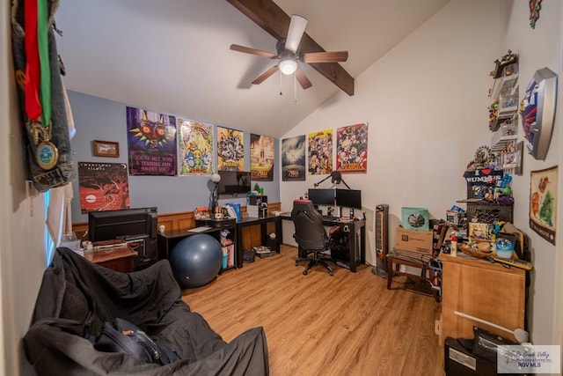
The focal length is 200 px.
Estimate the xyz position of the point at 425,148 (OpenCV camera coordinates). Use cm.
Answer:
(189, -52, 267)

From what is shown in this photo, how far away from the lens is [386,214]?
2.93 metres

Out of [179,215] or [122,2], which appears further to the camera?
[179,215]

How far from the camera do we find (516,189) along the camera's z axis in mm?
1531

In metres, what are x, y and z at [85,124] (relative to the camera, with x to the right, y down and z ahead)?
(-2.14, -0.69, 2.22)

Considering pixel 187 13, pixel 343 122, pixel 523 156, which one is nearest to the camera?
pixel 523 156

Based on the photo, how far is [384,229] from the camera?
9.41 feet

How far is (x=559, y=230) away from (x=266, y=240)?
360 cm

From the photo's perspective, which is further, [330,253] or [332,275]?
[330,253]

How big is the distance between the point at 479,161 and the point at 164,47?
3.43 meters

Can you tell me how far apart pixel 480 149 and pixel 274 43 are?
103 inches

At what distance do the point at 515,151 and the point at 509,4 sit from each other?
58.0 inches

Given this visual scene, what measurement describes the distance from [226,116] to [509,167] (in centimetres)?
327

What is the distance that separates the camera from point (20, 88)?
0.63m

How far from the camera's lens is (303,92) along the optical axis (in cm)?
327

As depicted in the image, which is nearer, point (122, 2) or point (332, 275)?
point (122, 2)

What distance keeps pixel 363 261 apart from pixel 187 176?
10.0 ft

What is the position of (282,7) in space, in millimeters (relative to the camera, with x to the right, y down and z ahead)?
(13, -1787, 2014)

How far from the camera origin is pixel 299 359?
59.4 inches

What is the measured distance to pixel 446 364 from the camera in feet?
4.05

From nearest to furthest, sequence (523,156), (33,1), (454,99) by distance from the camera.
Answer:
(33,1) → (523,156) → (454,99)

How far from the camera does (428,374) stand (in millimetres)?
1378

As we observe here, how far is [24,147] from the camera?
0.65m
